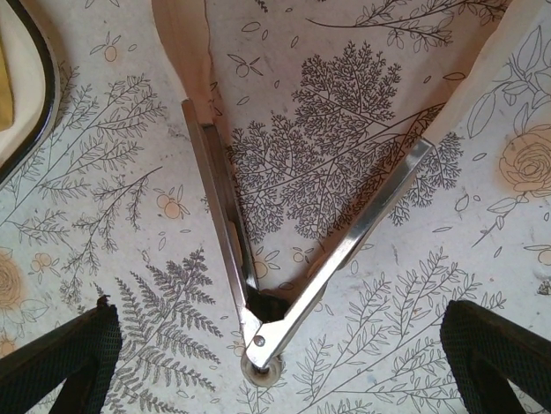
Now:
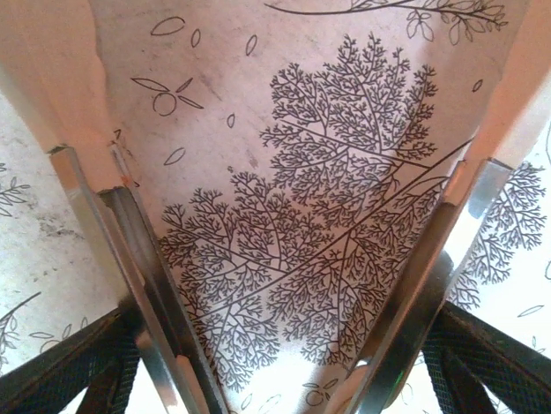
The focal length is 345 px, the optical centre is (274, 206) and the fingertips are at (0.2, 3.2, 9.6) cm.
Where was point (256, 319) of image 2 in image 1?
[272, 202]
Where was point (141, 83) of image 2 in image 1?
[232, 57]
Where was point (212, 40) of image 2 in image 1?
[273, 37]
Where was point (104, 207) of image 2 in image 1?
[203, 133]
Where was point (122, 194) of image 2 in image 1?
[212, 129]
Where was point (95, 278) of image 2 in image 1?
[190, 163]
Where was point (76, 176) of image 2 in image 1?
[192, 115]
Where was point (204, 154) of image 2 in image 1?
[259, 101]
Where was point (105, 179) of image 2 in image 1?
[205, 118]
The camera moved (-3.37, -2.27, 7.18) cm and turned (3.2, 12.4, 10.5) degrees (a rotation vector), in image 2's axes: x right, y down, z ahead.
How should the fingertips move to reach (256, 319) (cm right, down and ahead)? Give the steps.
Same point in image 1: (272, 202)
Lens distortion: small
With the camera's turn undone = (272, 202) rotated by (-3.2, -12.4, -10.5) degrees = (197, 229)
Disparity in y = 229 - 319 = -90 px
Pixels from centre = 229 - 206 = 23 px
Depth = (focal length * move down - pixels from centre * move ahead) / disparity = (345 * (-2.27) - 23 * 7.18) / (-90) = (-783.15 - 165.14) / (-90) = -948.29 / (-90) = 10.5 cm
Right of the camera = (x - centre x) * depth / focal length = (256 - 274) * 10.5 / 345 = -0.5 cm
Down from the camera = (y - centre y) * depth / focal length = (319 - 206) * 10.5 / 345 = 3.4 cm
From the fingertips = (right, down, depth) - fingertips = (-0.5, 3.4, 10.5) - (0.2, 3.2, 9.6) = (-0.7, 0.2, 0.9) cm
Between the fingers? maybe
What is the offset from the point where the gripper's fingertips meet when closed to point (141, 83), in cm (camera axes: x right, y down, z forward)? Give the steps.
Same point in image 1: (232, 57)
Lens distortion: small
With the camera's turn undone = (232, 57) rotated by (-3.2, -12.4, -10.5) degrees = (129, 89)
Disparity in x = 129 - 141 = -12 px
Pixels from centre = 129 - 274 = -145 px
Depth = (focal length * move right - pixels from centre * move ahead) / disparity = (345 * (-3.37) - (-145) * 7.18) / (-12) = (-1162.65 - (-1041.1)) / (-12) = -121.55 / (-12) = 10.1 cm
Right of the camera = (x - centre x) * depth / focal length = (141 - 274) * 10.1 / 345 = -3.9 cm
Down from the camera = (y - centre y) * depth / focal length = (83 - 206) * 10.1 / 345 = -3.6 cm
From the fingertips = (right, down, depth) - fingertips = (-3.9, -3.6, 10.1) - (0.2, 3.2, 9.6) = (-4.1, -6.8, 0.5) cm
Between the fingers? no
